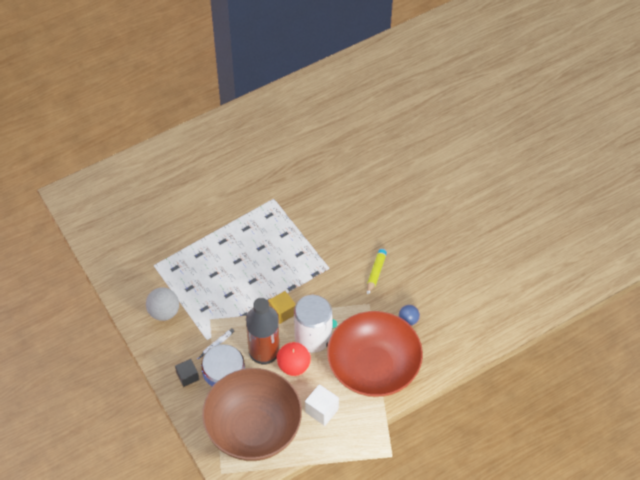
The camera depth at the ball at pixel 162,304 is 2.63 meters.
Along the camera's viewing axis, the bowl at pixel 375,353 is 2.64 meters out.
The block at pixel 282,306 has a depth from the camera of 2.65 meters.
Measured from the camera, point 46,280 sits behind point 343,343 by 1.18 meters.
Going straight from the bowl at pixel 375,353 to the ball at pixel 162,304 covers 0.43 meters.
In this image, the depth of point 432,278 is roughly 2.74 meters.
